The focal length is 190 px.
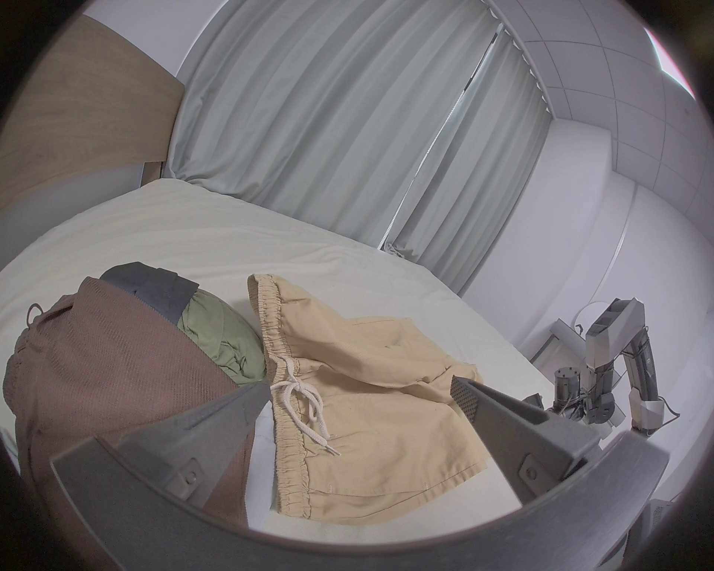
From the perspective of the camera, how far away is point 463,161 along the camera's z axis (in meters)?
1.197

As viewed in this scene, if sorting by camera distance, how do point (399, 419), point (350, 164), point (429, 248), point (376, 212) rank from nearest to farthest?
point (399, 419) → point (350, 164) → point (376, 212) → point (429, 248)

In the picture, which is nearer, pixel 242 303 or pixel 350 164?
pixel 242 303

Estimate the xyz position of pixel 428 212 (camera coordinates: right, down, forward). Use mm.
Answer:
(545, -558, 1370)

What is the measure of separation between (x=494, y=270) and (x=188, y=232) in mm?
2498

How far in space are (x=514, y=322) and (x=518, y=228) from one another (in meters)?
1.031

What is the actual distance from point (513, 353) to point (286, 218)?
1.381 meters

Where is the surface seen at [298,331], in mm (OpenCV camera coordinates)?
(-66, 52, 213)

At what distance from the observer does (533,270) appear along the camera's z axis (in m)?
1.598

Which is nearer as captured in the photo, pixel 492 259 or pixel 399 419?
pixel 399 419

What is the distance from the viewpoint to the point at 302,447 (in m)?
0.155

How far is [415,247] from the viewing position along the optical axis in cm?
154.2

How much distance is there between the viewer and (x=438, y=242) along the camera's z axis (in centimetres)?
164.7

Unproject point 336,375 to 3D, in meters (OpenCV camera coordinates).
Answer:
(-0.027, 0.119, 0.242)

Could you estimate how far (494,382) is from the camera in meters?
0.450

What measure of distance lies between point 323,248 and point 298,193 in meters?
0.481

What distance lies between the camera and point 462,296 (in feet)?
7.074

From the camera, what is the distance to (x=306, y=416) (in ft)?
0.604

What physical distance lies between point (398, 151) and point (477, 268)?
5.424 ft

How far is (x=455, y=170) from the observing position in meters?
1.220

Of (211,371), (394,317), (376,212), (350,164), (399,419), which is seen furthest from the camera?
(376,212)

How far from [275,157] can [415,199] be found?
37.67 inches
